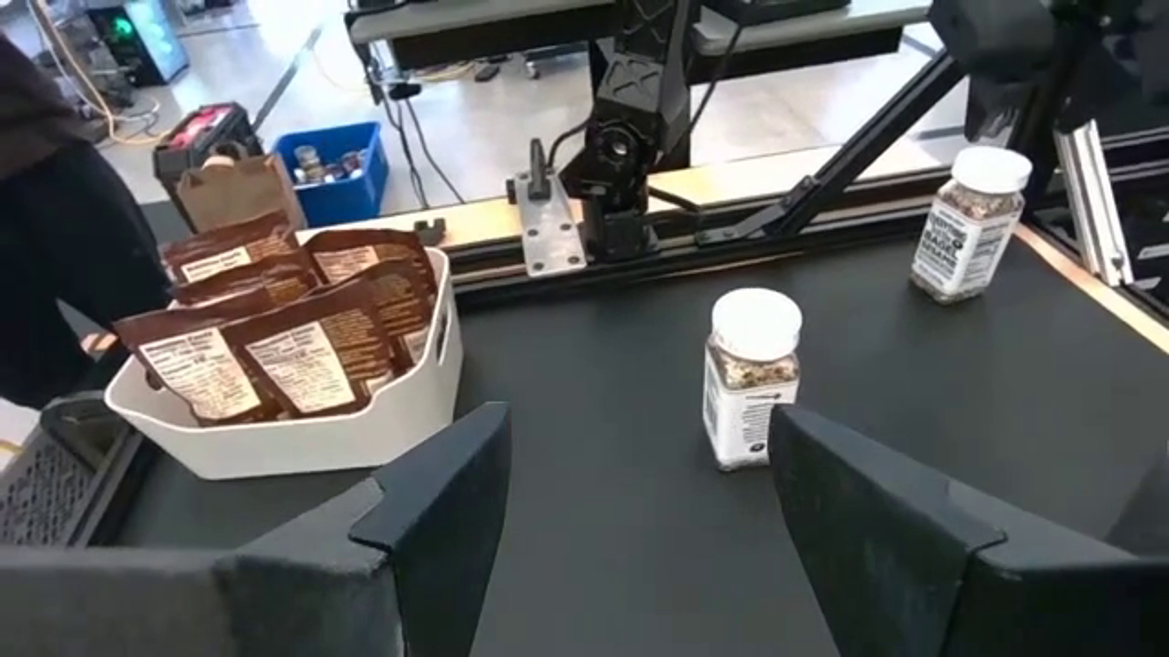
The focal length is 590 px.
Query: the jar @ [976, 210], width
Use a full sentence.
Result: For the jar @ [976, 210], the width is 0.056 metres.
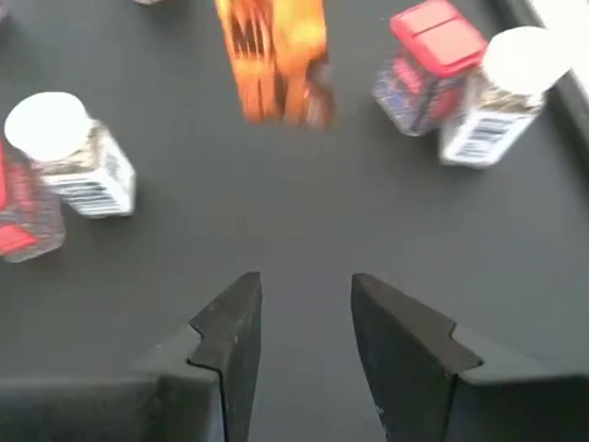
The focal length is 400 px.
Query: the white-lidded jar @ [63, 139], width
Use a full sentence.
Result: For the white-lidded jar @ [63, 139], the width is 0.056 metres.
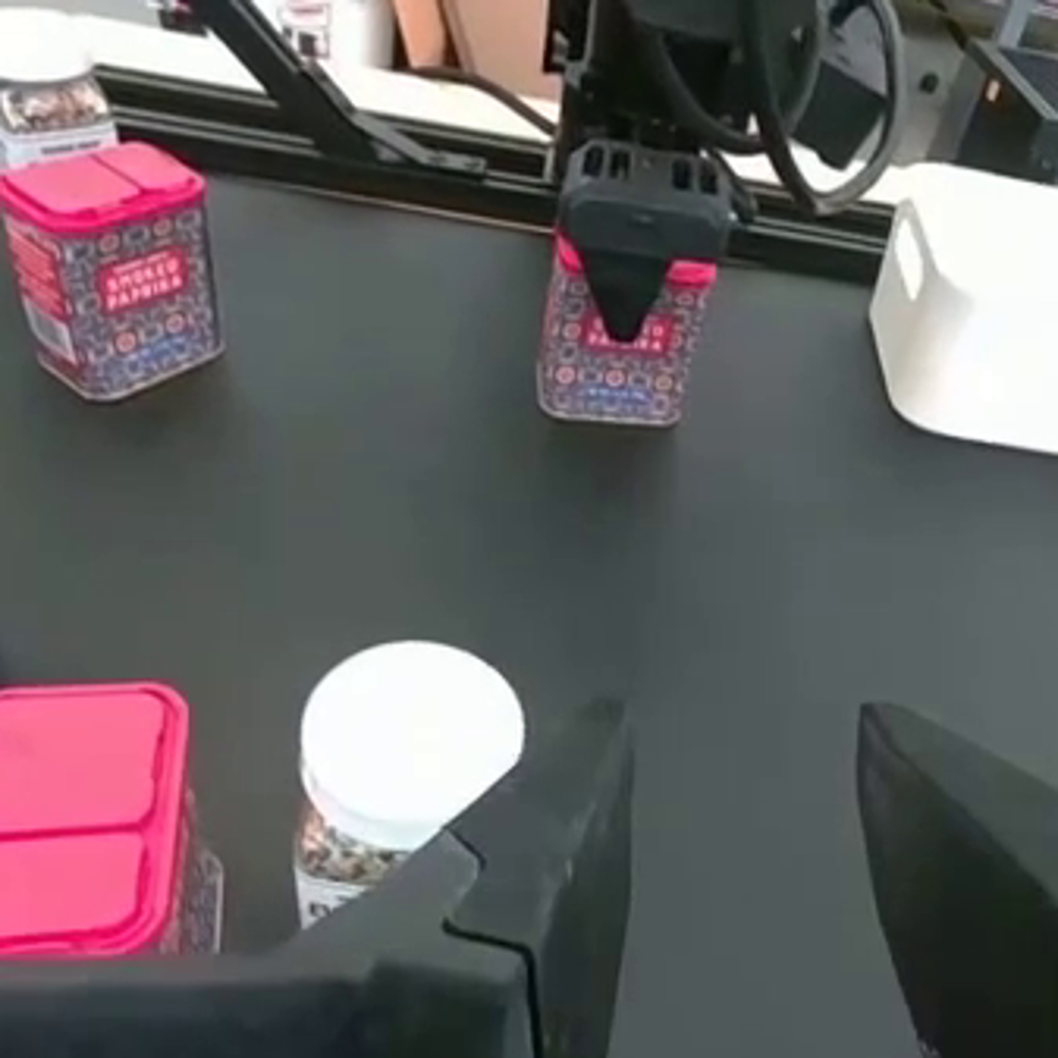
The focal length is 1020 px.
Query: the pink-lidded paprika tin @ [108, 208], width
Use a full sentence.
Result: For the pink-lidded paprika tin @ [108, 208], the width is 0.071 metres.
